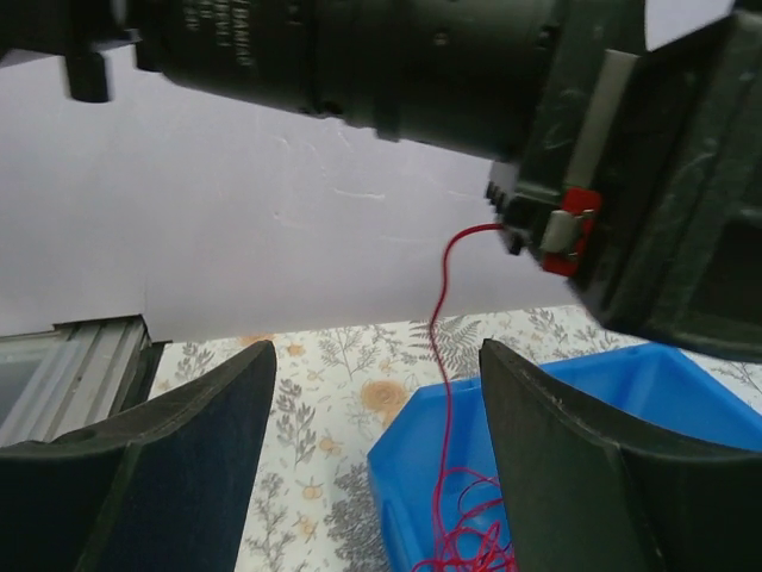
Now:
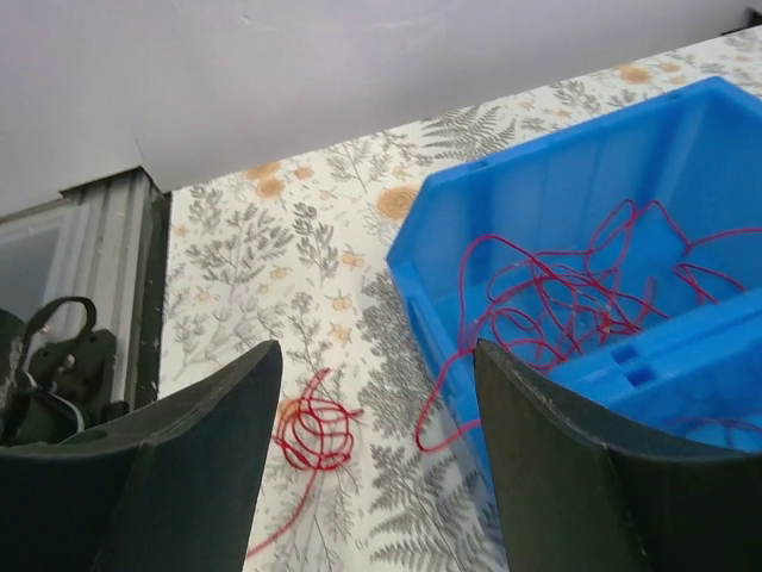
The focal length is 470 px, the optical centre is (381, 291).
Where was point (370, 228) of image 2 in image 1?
[352, 417]
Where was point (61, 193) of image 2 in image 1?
[54, 326]
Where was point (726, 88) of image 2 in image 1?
[673, 353]
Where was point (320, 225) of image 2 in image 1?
[303, 405]
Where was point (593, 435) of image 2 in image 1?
on the gripper
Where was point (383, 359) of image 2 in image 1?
[347, 563]
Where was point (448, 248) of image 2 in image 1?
[427, 455]
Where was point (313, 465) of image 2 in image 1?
out of view
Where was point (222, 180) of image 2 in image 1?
[216, 342]
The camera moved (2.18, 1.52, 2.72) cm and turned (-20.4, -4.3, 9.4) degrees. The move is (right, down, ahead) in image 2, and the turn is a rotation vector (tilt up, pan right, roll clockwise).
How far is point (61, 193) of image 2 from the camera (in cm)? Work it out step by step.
Same point in image 1: (54, 326)
Lens distortion: small
Without the rotation = (54, 326) rotated by (20.4, 4.3, -9.4) degrees = (95, 208)
Parallax in x = 95 - 61 = 34 px
Pixels from centre = 95 - 381 = -286 px
Depth = (focal length * move right - pixels from centre * move ahead) / parallax = (470 * 2.18 - (-286) * 2.72) / 34 = (1024.6 - (-777.92)) / 34 = 1802.52 / 34 = 53.0 cm
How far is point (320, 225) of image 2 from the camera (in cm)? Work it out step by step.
Same point in image 1: (303, 405)
Lens distortion: small
Without the rotation = (303, 405) rotated by (20.4, 4.3, -9.4) degrees = (346, 244)
Parallax in x = 346 - 320 = 26 px
Pixels from centre = 346 - 381 = -35 px
Depth = (focal length * move right - pixels from centre * move ahead) / parallax = (470 * 2.18 - (-35) * 2.72) / 26 = (1024.6 - (-95.2)) / 26 = 1119.8 / 26 = 43.1 cm
